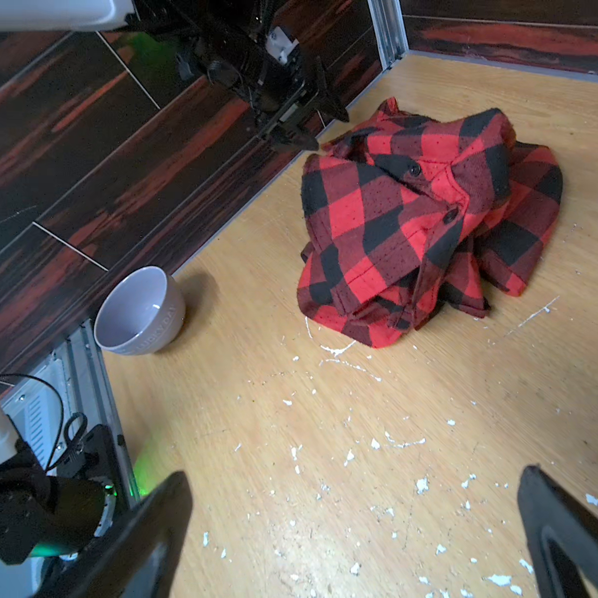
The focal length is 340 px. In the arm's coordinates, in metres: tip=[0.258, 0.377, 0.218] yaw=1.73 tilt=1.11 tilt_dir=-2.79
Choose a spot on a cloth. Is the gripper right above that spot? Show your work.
Cloth: pixel (432, 202)
Going straight down, the gripper lands at: (441, 520)
Gap right in the image ≈ 0.041 m (measured in the arm's xy plane; from this camera angle, the point appears left of the landing spot)
Gap up in the image ≈ 0.186 m
Image right, in the arm's axes = (cos(yaw), sin(yaw)) = (cos(1.73), sin(1.73)) = (-0.159, 0.987)
Image up, in the arm's axes = (-sin(yaw), cos(yaw)) = (-0.987, -0.159)
Move = gap right × image right + gap up × image up = 0.041 × (-0.159, 0.987) + 0.186 × (-0.987, -0.159) = (-0.190, 0.011) m
Target = tip + move = (0.258, 0.377) + (-0.190, 0.011) = (0.068, 0.388) m
Distance to move = √((-0.190)² + 0.011²) = 0.190 m
Lined up (within 0.02 m)? 0.190 ≥ 0.02, so no
